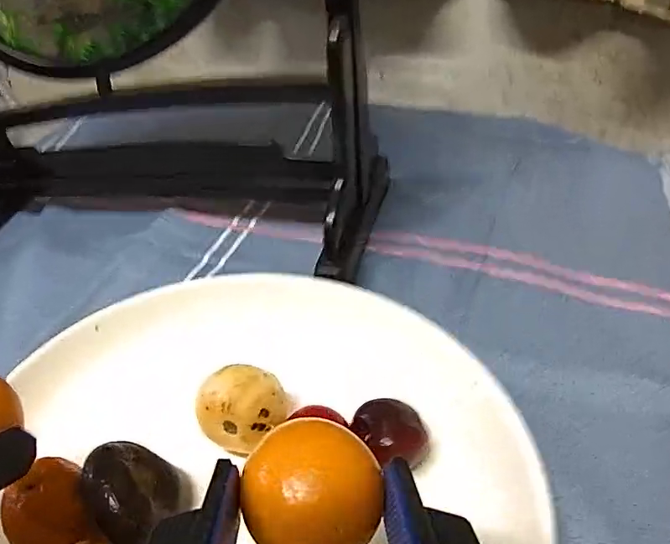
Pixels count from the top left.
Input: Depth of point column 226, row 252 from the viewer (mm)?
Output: 334
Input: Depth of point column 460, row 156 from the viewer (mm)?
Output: 386
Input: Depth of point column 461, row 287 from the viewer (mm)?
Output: 274
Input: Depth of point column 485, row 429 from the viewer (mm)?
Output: 185
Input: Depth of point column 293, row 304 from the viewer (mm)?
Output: 248
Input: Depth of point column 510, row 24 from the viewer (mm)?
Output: 769
